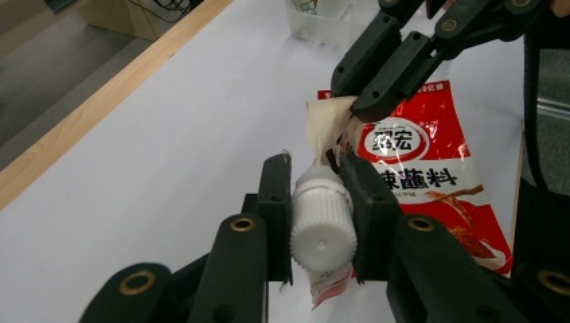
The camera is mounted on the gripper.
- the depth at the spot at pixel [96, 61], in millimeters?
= 1542
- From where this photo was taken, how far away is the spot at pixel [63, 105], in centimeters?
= 137
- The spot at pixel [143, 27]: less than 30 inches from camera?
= no
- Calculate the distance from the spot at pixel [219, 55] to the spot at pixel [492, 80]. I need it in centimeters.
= 39
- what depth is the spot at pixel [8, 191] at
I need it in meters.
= 0.37
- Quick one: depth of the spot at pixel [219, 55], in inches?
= 18
